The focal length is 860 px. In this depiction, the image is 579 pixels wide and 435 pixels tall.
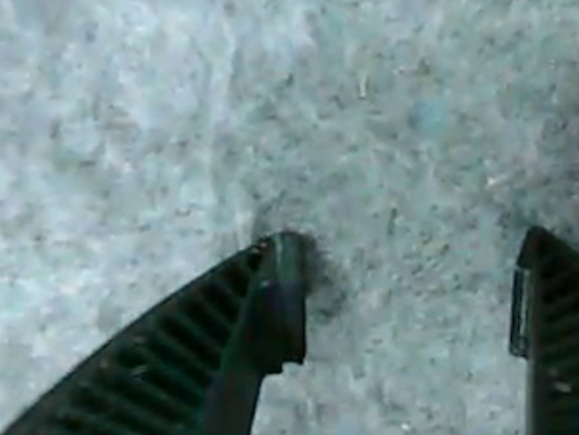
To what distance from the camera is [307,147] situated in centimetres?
11.8

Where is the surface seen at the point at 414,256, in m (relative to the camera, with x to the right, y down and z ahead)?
(0.018, 0.005, 0.123)

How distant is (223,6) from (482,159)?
0.041 m

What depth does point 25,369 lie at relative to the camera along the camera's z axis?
0.130 m

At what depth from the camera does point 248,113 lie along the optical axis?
0.116 meters

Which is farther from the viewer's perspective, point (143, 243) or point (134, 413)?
point (143, 243)

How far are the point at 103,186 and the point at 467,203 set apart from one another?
0.165 ft

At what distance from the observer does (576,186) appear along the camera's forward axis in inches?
4.67

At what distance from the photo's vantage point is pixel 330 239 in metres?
0.122

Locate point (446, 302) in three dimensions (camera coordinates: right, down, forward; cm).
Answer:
(2.2, 1.2, 12.5)

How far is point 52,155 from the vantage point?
0.119 meters

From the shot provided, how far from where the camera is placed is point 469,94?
11.5 centimetres

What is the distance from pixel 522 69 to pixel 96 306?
0.222 feet

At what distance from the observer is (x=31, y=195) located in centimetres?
12.1

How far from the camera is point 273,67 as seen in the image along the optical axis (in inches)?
4.48

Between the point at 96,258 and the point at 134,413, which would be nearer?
the point at 134,413

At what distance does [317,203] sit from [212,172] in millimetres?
15

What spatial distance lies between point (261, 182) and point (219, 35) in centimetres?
2.1

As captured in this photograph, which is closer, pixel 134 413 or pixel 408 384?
pixel 134 413

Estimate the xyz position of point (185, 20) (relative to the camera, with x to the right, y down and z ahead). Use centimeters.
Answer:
(-1.4, -2.6, 11.2)
